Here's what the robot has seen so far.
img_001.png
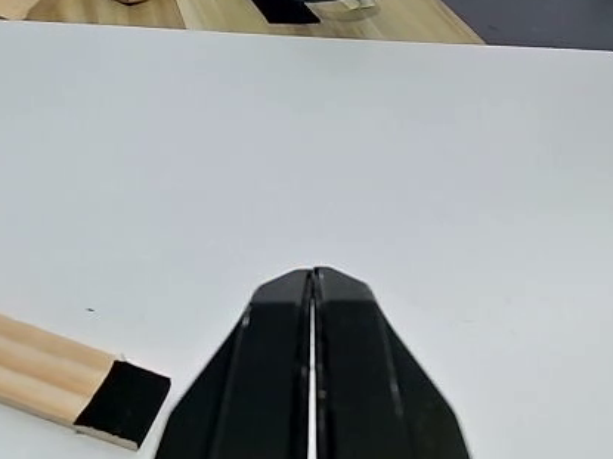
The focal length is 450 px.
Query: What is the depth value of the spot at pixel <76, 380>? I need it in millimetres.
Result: 151
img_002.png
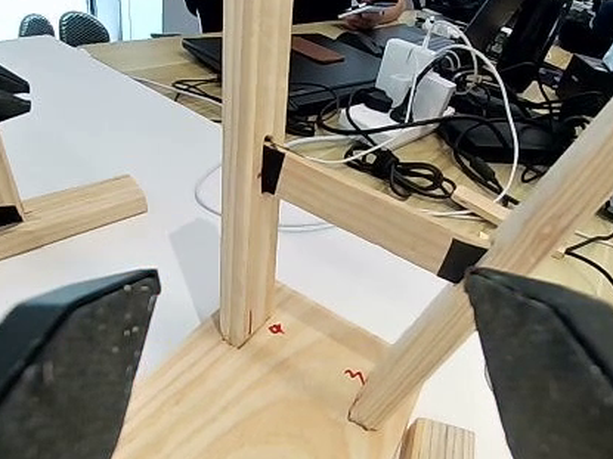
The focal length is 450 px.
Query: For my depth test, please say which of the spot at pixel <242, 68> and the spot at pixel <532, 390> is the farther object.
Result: spot at pixel <242, 68>
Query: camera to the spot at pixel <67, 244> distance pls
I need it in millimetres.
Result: 346
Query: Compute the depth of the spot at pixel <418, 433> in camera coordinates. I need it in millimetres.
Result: 249
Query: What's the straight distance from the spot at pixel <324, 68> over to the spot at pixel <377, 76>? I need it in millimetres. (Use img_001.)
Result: 41
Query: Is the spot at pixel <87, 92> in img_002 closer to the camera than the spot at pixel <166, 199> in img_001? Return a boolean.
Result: False
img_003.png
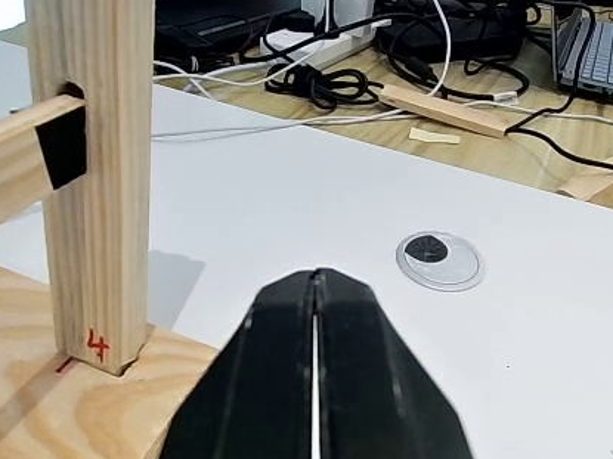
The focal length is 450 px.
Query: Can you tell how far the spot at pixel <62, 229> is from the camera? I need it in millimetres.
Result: 177
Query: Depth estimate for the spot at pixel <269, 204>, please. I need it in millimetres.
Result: 341
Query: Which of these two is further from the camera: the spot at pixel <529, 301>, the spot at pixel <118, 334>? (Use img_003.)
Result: spot at pixel <529, 301>
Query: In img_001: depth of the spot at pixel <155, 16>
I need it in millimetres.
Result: 341
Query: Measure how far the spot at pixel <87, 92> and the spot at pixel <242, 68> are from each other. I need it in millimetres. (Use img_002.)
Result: 433
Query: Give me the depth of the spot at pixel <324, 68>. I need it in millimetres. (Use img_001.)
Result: 328
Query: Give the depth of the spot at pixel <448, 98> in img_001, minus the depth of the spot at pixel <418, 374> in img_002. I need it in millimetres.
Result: 124
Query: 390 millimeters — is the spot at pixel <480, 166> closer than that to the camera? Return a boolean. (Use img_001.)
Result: True
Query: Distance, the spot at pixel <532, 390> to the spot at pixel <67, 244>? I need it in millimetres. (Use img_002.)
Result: 351
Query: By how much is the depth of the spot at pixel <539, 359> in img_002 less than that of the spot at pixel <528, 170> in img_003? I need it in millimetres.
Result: 335
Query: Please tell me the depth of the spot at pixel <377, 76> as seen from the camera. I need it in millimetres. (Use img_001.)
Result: 339
